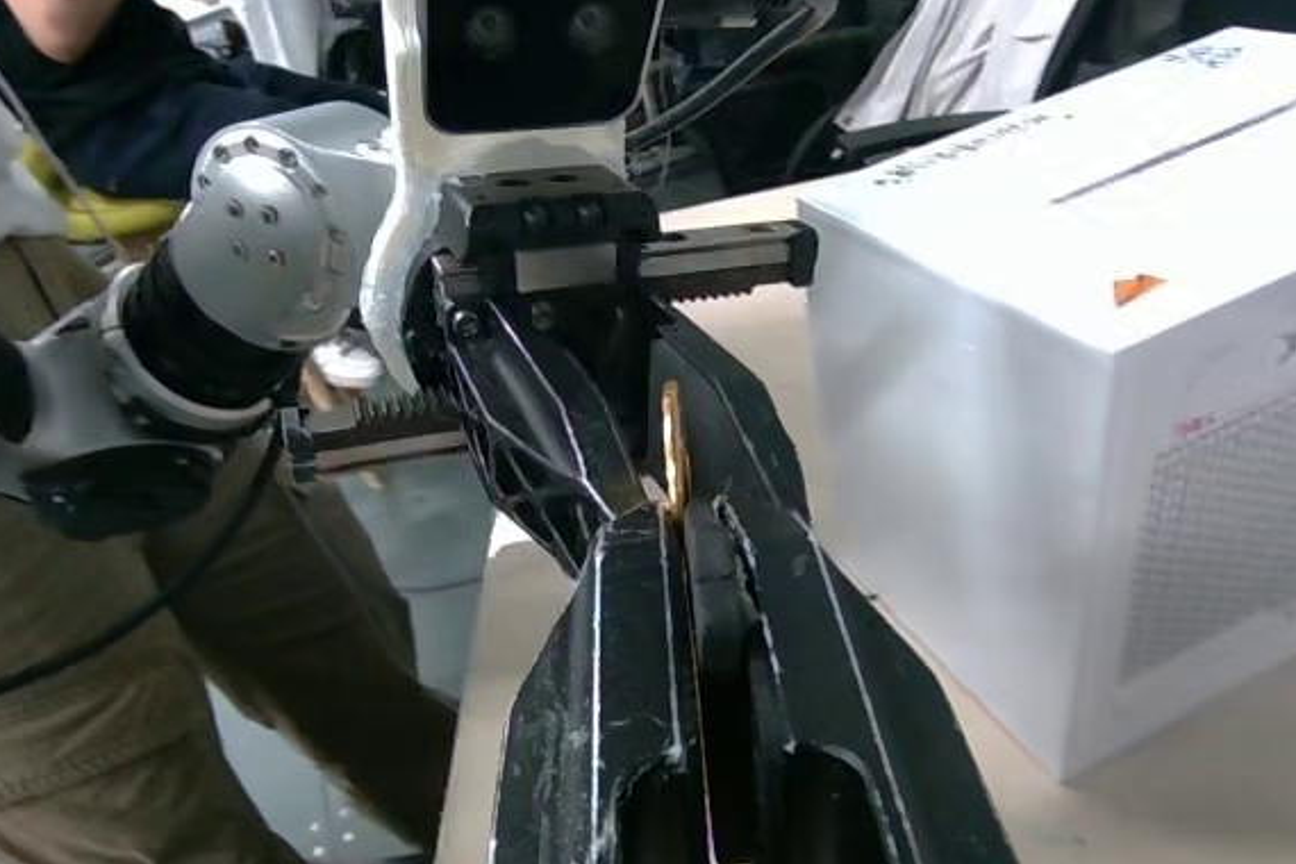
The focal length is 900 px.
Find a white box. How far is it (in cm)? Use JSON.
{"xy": [1087, 478], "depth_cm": 20.6}
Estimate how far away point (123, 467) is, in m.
0.32
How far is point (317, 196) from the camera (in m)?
0.25
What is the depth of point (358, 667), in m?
0.91
